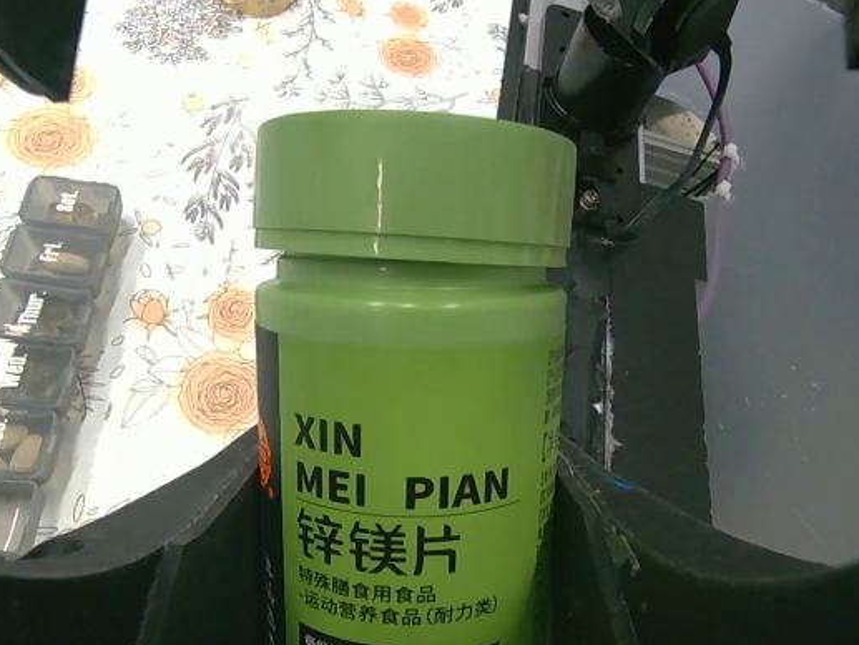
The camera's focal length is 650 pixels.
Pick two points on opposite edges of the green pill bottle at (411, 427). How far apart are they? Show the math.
True size ≈ 4.4 cm
Edge pixels: (260, 427), (557, 427)
Size in pixels = 557 - 260 = 297 px
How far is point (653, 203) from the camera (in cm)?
39.6
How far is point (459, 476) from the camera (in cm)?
8.7
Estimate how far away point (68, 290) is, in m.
0.28
